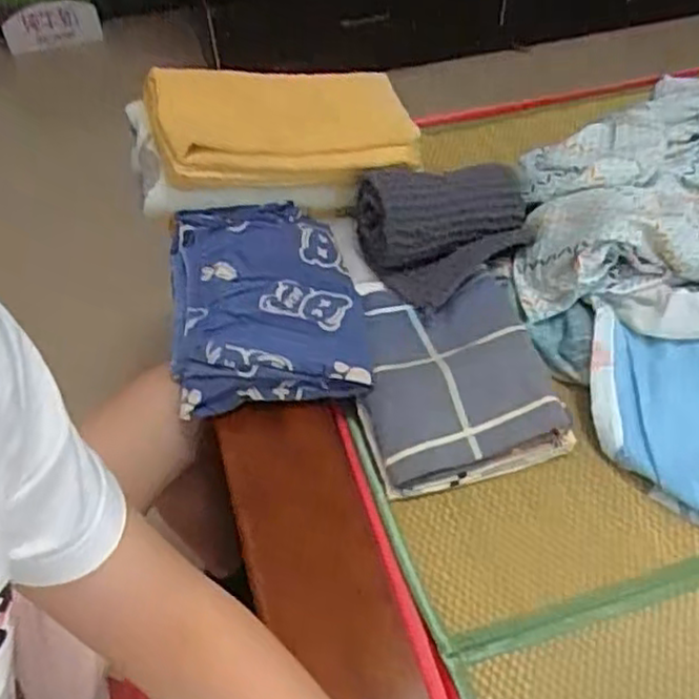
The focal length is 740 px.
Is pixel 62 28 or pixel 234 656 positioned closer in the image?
pixel 234 656

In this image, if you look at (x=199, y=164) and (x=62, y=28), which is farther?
(x=62, y=28)

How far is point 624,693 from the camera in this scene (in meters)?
0.639

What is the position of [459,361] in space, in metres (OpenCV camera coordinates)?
(0.114, 0.012, 0.767)

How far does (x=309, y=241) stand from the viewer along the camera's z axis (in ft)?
2.892

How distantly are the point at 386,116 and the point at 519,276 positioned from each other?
0.266 m

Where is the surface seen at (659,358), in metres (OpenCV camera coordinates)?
(0.333, 0.010, 0.796)

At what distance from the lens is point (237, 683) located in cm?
37.8

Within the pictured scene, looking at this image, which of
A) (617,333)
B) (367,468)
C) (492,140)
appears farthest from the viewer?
(492,140)

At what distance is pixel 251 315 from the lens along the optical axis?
0.791 metres

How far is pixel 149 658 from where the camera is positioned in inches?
15.04

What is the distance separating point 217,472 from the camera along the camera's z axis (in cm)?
75.8

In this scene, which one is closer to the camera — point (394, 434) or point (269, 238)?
point (394, 434)

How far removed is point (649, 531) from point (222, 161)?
0.582 m

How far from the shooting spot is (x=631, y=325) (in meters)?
0.823

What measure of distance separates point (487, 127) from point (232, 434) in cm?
64.9

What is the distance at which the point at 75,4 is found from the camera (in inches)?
73.79

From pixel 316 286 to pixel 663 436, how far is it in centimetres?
40.1

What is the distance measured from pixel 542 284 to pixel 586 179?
0.469 ft

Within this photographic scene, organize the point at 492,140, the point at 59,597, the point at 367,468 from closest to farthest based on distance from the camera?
the point at 59,597 → the point at 367,468 → the point at 492,140

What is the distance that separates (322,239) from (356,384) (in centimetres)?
22.6

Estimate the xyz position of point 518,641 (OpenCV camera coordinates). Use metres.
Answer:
(0.148, 0.256, 0.649)

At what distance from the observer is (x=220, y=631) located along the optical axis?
1.267 feet
